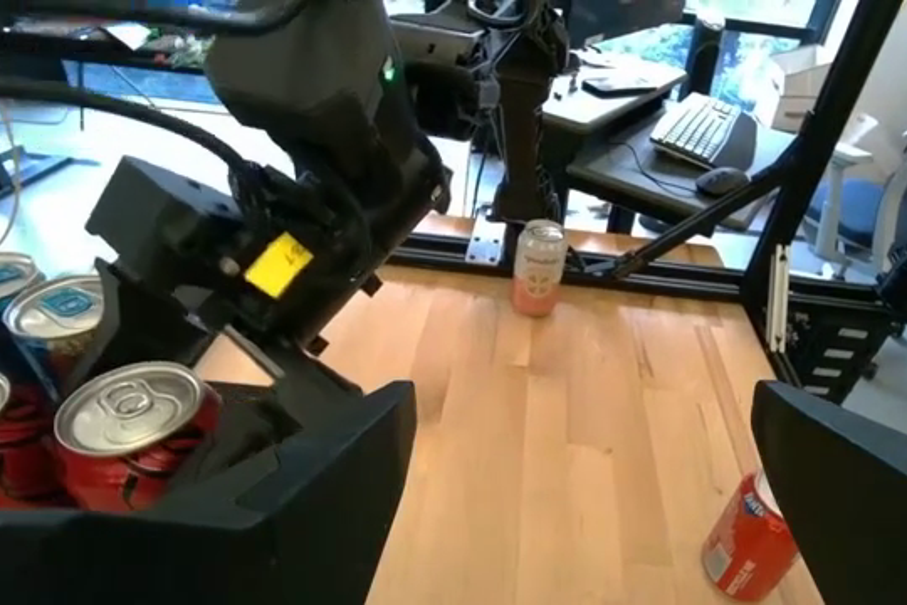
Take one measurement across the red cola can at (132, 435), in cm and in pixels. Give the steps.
Actual size ≈ 5.7 cm
Edge pixels: (75, 390), (175, 469)
Size in pixels = √((175 − 75)² + (469 − 390)²) = 127 px
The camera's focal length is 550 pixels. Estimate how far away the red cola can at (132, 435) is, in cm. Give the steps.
Depth = focal length × actual size ÷ size in pixels = 550 × 5.7 ÷ 127 = 24.7 cm
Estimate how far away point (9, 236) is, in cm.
219.4
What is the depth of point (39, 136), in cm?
290.9
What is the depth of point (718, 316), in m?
0.816
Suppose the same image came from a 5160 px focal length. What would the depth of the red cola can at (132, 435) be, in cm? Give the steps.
Depth = focal length × actual size ÷ size in pixels = 5160 × 5.7 ÷ 127 = 231.6 cm
